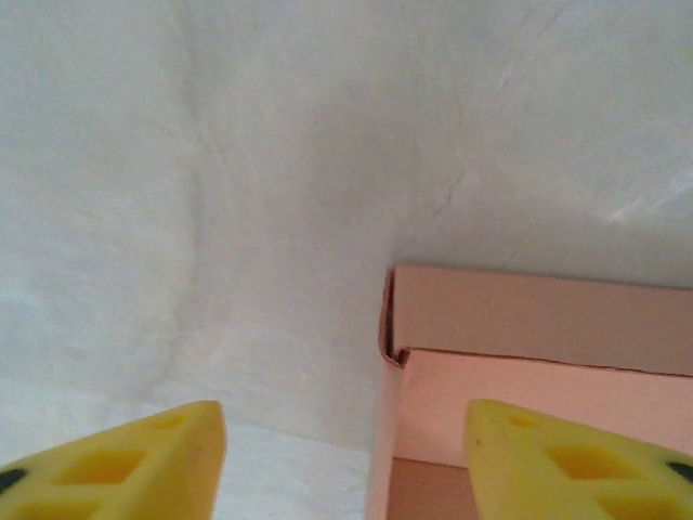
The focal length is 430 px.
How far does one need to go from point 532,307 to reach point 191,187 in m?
0.108

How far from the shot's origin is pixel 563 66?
0.102 metres

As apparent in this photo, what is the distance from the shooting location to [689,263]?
121 mm

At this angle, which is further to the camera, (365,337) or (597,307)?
(365,337)

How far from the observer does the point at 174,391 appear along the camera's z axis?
7.52 inches

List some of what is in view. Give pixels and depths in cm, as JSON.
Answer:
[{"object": "paper box", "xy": [520, 325], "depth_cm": 10.8}]

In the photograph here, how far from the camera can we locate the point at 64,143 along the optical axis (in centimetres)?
13.6

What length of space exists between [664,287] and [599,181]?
4.2 centimetres

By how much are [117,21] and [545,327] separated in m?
0.139

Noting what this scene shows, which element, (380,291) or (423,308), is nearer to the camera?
(423,308)

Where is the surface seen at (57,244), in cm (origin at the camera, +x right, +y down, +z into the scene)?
(-10.6, -0.6, 15.8)

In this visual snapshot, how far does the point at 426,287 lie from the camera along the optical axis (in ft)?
0.404

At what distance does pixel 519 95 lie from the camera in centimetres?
10.7

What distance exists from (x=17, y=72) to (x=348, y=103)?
0.100 m

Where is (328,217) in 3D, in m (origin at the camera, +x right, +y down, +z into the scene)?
(-0.004, -0.014, 0.133)

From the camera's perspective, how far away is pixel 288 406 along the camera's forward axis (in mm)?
183

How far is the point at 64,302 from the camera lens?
0.173m
